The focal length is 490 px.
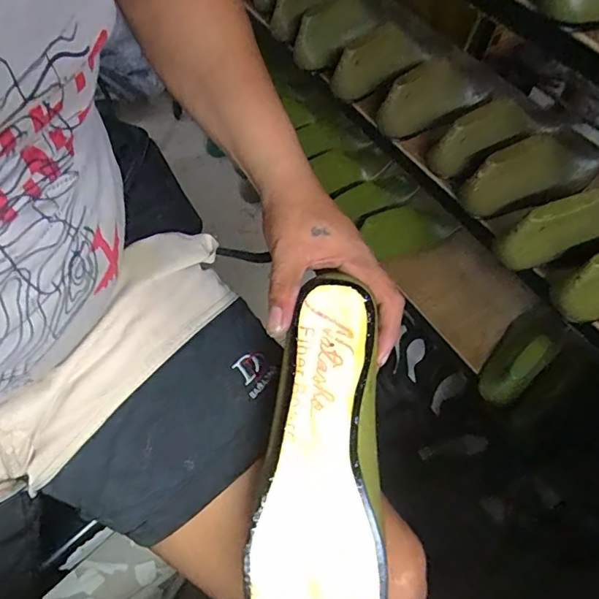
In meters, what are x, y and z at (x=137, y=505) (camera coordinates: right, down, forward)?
(-0.119, 0.151, 0.358)

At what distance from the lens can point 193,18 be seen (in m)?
0.394

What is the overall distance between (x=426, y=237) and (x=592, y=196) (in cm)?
43.2

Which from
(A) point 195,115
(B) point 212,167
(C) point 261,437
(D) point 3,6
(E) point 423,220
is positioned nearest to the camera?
(D) point 3,6

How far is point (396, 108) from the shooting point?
26.22 inches

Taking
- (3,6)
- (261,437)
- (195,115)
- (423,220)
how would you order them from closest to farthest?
1. (3,6)
2. (261,437)
3. (195,115)
4. (423,220)

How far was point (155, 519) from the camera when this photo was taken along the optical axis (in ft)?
1.185

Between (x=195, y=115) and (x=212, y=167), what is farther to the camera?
(x=212, y=167)

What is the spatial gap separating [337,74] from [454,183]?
244mm

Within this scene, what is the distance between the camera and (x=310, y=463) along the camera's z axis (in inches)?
11.70

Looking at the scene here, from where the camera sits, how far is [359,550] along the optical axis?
0.288 meters

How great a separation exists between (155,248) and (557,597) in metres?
0.837

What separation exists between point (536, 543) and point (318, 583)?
2.337ft

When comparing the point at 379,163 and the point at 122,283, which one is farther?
the point at 379,163

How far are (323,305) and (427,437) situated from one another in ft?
2.021

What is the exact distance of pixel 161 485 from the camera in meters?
0.351

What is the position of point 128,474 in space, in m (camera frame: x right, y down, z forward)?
(-0.123, 0.125, 0.349)

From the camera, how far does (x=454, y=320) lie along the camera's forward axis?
0.829 metres

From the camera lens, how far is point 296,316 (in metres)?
0.324

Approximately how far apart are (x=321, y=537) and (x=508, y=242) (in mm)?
406

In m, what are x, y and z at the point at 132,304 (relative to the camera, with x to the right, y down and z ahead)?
(-0.126, 0.004, 0.369)

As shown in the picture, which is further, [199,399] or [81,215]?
[199,399]

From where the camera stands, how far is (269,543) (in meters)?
0.285
